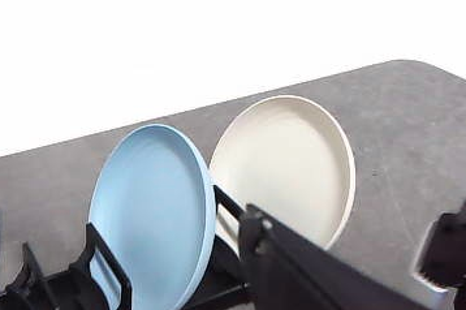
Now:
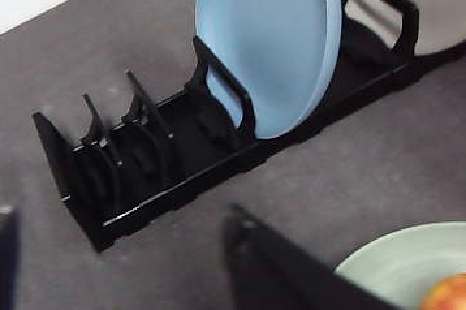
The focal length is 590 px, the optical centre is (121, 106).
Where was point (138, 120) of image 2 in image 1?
[22, 291]
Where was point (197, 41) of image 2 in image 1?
[90, 226]
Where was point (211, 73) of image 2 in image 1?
[96, 258]
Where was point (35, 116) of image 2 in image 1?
out of view
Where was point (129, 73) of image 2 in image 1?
[25, 244]
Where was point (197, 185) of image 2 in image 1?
out of view
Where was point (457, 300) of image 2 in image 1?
out of view
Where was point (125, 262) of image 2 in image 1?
out of view
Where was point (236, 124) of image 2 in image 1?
out of view
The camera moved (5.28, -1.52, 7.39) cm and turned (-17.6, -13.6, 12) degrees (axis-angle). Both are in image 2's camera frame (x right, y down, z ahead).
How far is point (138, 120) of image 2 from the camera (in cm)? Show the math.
Match in image 1: (22, 291)
Lens distortion: small
Corrected for the turn = (22, 291) rotated by (17.6, 13.6, -12) degrees = (184, 105)
Parallax in x = 184 - 138 = 46 px
Pixels from centre = 184 - 121 = 63 px
Depth = (focal length * move right - pixels from centre * move ahead) / parallax = (590 * 5.28 - 63 * 7.39) / 46 = (3115.2 - 465.57) / 46 = 2649.63 / 46 = 57.6 cm
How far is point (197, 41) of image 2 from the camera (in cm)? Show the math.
Match in image 1: (90, 226)
Lens distortion: small
Corrected for the turn = (90, 226) rotated by (17.6, 13.6, -12) degrees = (238, 33)
Parallax in x = 238 - 197 = 41 px
Pixels from centre = 238 - 121 = 117 px
Depth = (focal length * move right - pixels from centre * move ahead) / parallax = (590 * 5.28 - 117 * 7.39) / 41 = (3115.2 - 864.63) / 41 = 2250.57 / 41 = 54.9 cm
